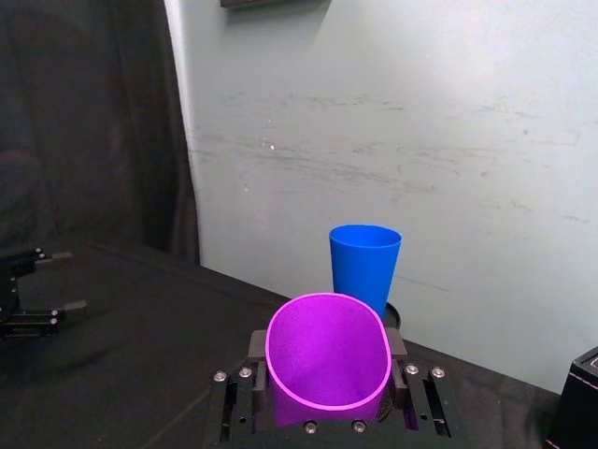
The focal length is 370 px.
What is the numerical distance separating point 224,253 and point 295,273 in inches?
9.81

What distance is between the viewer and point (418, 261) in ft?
2.346

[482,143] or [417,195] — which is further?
[417,195]

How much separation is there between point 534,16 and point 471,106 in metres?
0.138

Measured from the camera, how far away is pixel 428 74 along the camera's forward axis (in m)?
0.615

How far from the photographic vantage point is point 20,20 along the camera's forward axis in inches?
26.60

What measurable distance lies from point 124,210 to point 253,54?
1.570 ft

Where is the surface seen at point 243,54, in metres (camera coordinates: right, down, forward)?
(-0.124, -0.387, 0.830)

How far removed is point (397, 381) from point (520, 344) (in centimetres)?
63.5

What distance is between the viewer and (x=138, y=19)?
0.828m

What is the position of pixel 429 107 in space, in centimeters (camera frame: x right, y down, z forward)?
(22.5, -20.3, 62.8)

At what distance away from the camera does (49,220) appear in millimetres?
775

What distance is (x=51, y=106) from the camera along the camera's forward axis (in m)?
0.735

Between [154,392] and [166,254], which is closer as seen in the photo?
[154,392]

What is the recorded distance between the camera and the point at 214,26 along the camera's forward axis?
33.74 inches

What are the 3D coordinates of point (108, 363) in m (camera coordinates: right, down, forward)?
(-0.215, 0.157, 0.415)

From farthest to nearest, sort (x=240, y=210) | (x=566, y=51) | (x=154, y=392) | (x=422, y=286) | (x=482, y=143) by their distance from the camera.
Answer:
1. (x=240, y=210)
2. (x=422, y=286)
3. (x=482, y=143)
4. (x=566, y=51)
5. (x=154, y=392)

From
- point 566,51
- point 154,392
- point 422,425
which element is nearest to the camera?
point 422,425

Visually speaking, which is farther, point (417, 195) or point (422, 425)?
point (417, 195)

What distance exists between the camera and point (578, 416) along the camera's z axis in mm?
293

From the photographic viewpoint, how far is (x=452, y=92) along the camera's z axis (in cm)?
60.1

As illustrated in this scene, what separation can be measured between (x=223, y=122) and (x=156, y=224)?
32.0 cm

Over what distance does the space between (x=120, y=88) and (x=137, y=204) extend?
27.2 cm
